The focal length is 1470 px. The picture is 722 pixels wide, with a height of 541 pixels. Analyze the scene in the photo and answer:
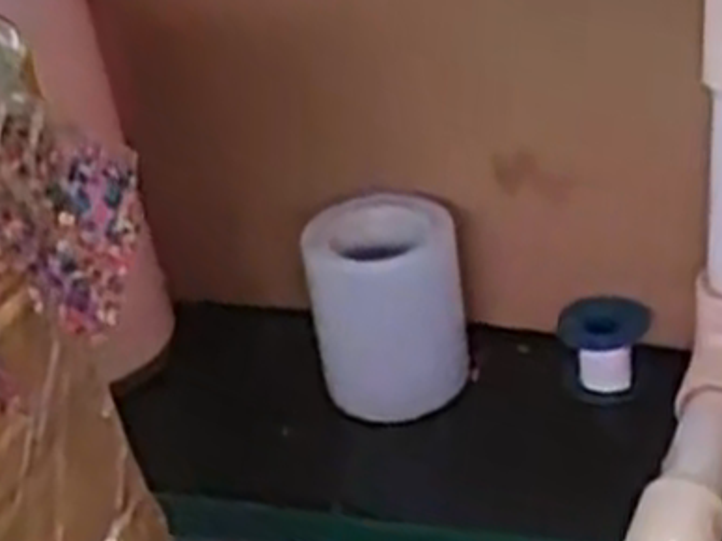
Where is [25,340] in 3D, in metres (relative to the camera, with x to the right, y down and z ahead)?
(-0.069, 0.015, 0.311)

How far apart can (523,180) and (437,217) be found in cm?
3.1

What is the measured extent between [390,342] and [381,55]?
0.306 ft

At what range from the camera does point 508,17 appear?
0.452 m

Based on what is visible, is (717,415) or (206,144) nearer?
(717,415)

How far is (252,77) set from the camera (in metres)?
0.505

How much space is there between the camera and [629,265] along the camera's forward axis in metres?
0.487

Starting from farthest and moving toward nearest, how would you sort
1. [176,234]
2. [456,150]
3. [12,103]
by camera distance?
[176,234], [456,150], [12,103]

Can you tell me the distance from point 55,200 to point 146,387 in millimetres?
219

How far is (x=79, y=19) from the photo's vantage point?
1.539ft

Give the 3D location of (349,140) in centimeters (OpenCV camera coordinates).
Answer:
(-0.4, -4.4, 50.2)

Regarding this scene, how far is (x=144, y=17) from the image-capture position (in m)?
0.505

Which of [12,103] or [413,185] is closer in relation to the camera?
[12,103]

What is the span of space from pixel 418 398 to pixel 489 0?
13.4 centimetres

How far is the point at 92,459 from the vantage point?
1.096ft

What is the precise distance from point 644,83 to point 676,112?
0.014 m

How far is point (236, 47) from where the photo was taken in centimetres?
50.1

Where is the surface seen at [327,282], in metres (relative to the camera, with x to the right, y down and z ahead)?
(-0.011, 0.004, 0.474)

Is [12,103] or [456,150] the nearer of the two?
[12,103]

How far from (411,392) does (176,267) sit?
0.357 ft

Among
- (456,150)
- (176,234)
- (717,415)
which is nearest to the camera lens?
(717,415)

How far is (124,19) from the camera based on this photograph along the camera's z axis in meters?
0.506

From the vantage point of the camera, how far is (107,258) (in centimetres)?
31.5
